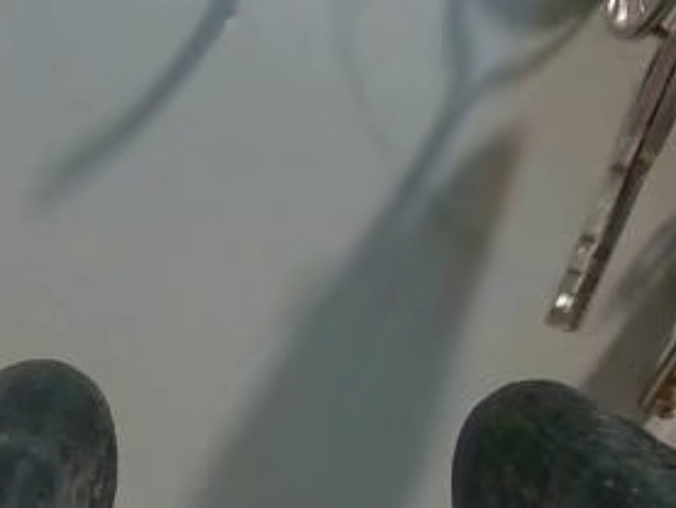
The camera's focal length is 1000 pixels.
Prompt: I want to know how far the point at x=633, y=448 is from the point at x=225, y=506. [centimeters] Round it. Answer in a sentence.
Response: They're about 14 cm apart.

Prompt: Is the point at x=496, y=179 more than 9 cm from where the picture was taken?
Response: Yes

Prompt: I'd like the distance from the camera to the point at x=145, y=286. [centimeters] Round it. Tell me briefly.
Response: Close to 19 cm.

Prompt: Out of the point at x=633, y=448 and the point at x=225, y=506, which one is the farther away? Answer in a sentence.
Response: I'd go with the point at x=225, y=506.

Prompt: how far away is the point at x=406, y=333 from the camera in this shot
[centimeters] Round it. Tell me briefly.
Response: Somewhere near 21 cm.

Prompt: How far is the point at x=584, y=455 from me, looking through this camera? [centimeters] Round it. Tell me briefly.
Response: About 8 cm.

